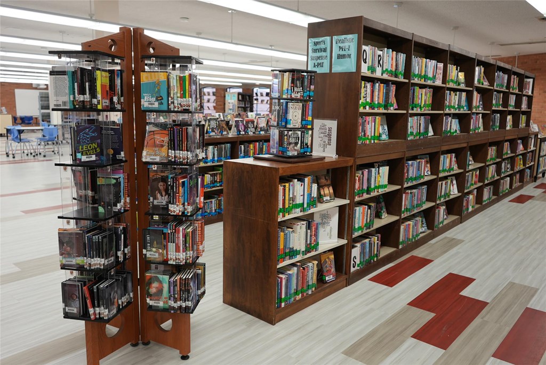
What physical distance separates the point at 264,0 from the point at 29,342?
15.7 feet

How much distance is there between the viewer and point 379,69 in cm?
421

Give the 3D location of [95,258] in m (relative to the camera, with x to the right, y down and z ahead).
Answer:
(-1.14, 0.48, 2.57)

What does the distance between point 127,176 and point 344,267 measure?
7.93 ft

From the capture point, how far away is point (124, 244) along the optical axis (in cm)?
279

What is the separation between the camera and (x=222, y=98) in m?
25.8

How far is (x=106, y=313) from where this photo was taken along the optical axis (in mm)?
2602

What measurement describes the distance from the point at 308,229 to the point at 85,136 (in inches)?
80.2

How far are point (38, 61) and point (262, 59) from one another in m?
7.77

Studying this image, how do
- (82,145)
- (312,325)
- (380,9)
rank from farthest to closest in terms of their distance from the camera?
1. (380,9)
2. (312,325)
3. (82,145)

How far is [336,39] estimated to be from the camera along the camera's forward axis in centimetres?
390

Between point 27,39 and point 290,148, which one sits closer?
point 290,148

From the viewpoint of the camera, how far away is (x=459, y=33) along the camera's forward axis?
924cm

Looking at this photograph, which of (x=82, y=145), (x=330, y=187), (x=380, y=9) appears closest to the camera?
(x=82, y=145)

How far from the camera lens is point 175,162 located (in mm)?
2660

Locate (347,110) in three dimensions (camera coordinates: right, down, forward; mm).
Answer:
(735, -714, 3945)

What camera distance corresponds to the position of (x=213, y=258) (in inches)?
193

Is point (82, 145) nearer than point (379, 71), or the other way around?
point (82, 145)

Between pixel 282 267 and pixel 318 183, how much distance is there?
895 millimetres

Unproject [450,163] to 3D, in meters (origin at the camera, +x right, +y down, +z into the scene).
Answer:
(2.74, -0.29, 6.18)

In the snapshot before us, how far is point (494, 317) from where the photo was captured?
11.8 feet

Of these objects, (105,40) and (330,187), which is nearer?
(105,40)

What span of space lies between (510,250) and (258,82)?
57.3 ft
